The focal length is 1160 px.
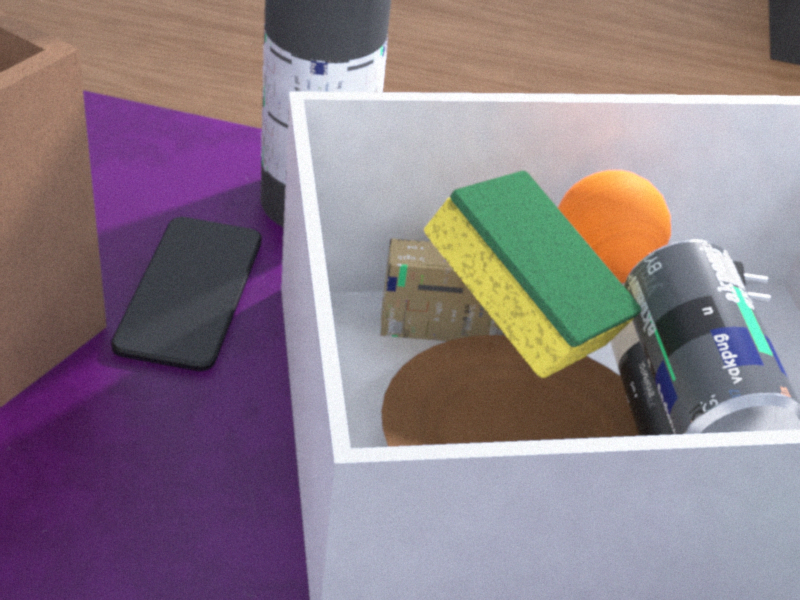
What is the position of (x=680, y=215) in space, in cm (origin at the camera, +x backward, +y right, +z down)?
(-84.1, 20.4, -6.2)

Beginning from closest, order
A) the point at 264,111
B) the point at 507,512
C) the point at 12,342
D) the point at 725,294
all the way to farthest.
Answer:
the point at 507,512
the point at 725,294
the point at 12,342
the point at 264,111

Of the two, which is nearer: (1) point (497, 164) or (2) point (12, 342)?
(2) point (12, 342)

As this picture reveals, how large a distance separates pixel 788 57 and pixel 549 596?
2.128 meters

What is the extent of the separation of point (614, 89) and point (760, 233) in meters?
1.544

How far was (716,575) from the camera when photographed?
2.066 ft

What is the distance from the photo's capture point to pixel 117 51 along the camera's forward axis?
7.447 ft

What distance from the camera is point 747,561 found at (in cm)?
62.4

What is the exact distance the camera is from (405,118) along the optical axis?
0.750m

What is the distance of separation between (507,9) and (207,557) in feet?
6.786

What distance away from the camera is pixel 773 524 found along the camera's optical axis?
60.2 cm

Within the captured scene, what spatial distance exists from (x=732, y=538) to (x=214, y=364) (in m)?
0.358

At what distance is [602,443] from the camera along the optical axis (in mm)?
543

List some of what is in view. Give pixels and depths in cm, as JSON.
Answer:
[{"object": "box", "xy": [429, 297], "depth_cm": 79.2}, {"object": "can", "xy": [708, 344], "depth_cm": 60.6}]

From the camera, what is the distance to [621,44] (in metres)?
2.489

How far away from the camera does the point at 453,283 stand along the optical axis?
783 millimetres

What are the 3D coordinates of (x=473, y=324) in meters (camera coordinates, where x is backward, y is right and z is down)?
(-0.808, 0.051, 0.017)

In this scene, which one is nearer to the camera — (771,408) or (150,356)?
(771,408)
